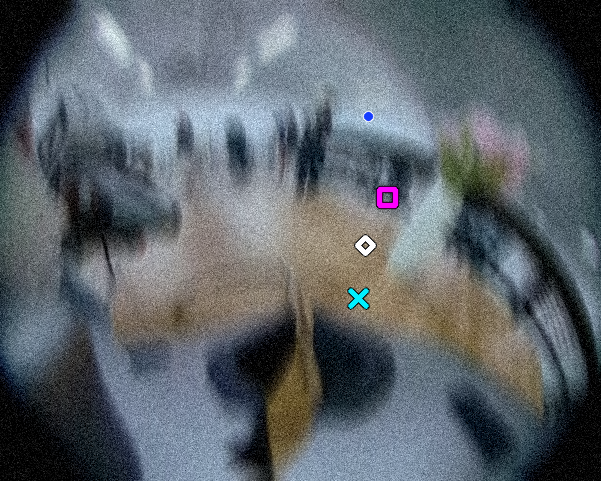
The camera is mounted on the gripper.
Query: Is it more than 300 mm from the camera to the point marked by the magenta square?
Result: Yes
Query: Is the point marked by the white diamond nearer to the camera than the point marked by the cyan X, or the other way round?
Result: The point marked by the cyan X
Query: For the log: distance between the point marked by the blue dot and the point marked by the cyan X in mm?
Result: 5586 mm
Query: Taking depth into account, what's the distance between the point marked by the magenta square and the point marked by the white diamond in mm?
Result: 479 mm
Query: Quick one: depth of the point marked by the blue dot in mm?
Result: 3417 mm
